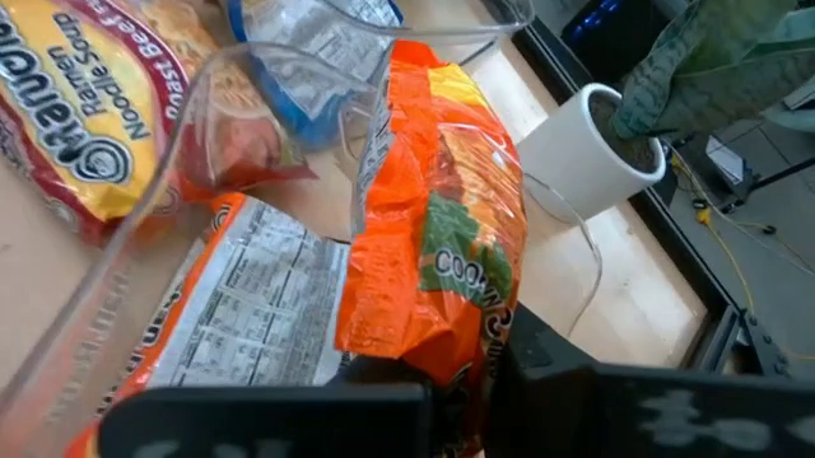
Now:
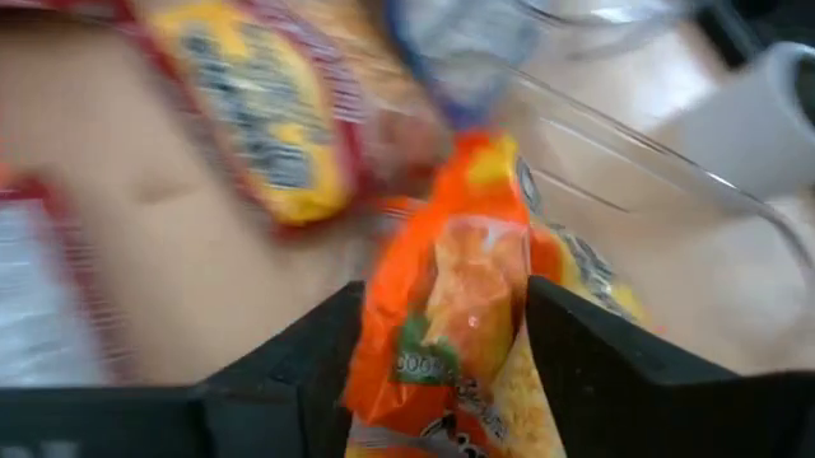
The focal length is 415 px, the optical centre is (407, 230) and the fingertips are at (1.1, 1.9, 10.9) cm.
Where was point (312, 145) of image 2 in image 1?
[129, 138]
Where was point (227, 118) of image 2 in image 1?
[31, 108]
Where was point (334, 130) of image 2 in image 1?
[156, 124]
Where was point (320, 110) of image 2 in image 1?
[142, 104]
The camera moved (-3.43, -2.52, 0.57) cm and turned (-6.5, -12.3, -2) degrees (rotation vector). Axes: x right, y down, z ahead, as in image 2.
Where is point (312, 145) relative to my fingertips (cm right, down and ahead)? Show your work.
In image 1: (129, 138)
Lens distortion: small
Corrected for the turn = (129, 138) rotated by (6.5, 12.3, 2) degrees = (241, 92)
Disparity in x = 241 − 312 = -71 px
Pixels from centre = 241 − 407 = -166 px
Depth = (focal length × move right − pixels from centre × move ahead) ÷ disparity = (415 × (-3.43) − (-166) × 0.57) ÷ (-71) = (-1423.45 − (-94.62)) ÷ (-71) = -1328.83 ÷ (-71) = 18.7 cm
Right of the camera = (x − centre x) × depth ÷ focal length = (312 − 407) × 18.7 ÷ 415 = -4.3 cm
Down from the camera = (y − centre y) × depth ÷ focal length = (145 − 230) × 18.7 ÷ 415 = -3.8 cm
Offset = (right, down, depth) − fingertips = (-4.3, -3.8, 18.7) − (1.1, 1.9, 10.9) = (-5.4, -5.7, 7.8) cm
If I closed now, would that point be between the fingertips? no
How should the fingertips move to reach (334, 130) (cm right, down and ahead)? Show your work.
In image 1: (156, 124)
Lens distortion: small
Corrected for the turn = (156, 124) rotated by (6.5, 12.3, 2) degrees = (263, 78)
Disparity in x = 263 − 334 = -71 px
Pixels from centre = 263 − 407 = -144 px
Depth = (focal length × move right − pixels from centre × move ahead) ÷ disparity = (415 × (-3.43) − (-144) × 0.57) ÷ (-71) = (-1423.45 − (-82.08)) ÷ (-71) = -1341.37 ÷ (-71) = 18.9 cm
Right of the camera = (x − centre x) × depth ÷ focal length = (334 − 407) × 18.9 ÷ 415 = -3.3 cm
Down from the camera = (y − centre y) × depth ÷ focal length = (130 − 230) × 18.9 ÷ 415 = -4.6 cm
Offset = (right, down, depth) − fingertips = (-3.3, -4.6, 18.9) − (1.1, 1.9, 10.9) = (-4.4, -6.5, 8.0) cm
If I closed now, would that point be between the fingertips? no
